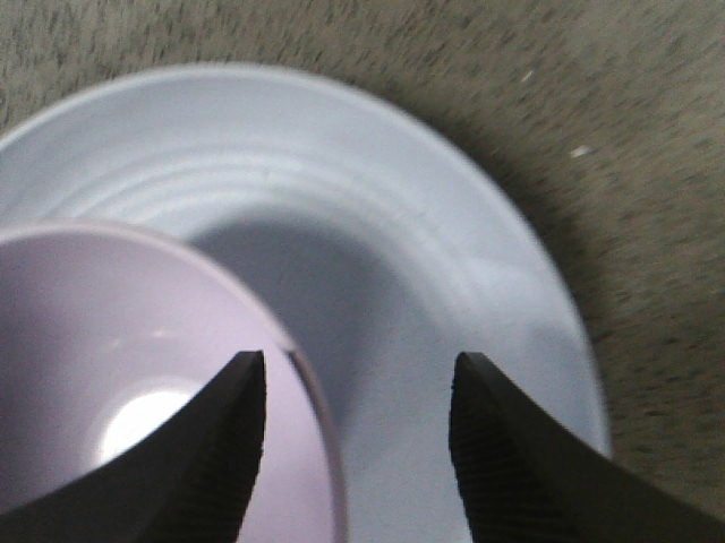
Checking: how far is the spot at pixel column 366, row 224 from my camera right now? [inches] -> ~6.6 in.
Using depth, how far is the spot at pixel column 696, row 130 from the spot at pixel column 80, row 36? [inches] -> ~8.1 in.
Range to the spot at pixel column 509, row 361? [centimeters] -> ~15.6 cm.
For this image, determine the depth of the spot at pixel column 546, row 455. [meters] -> ~0.079 m.
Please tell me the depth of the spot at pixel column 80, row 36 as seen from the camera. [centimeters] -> ~19.8 cm.
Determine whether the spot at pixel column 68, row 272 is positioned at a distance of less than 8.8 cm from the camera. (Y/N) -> N.
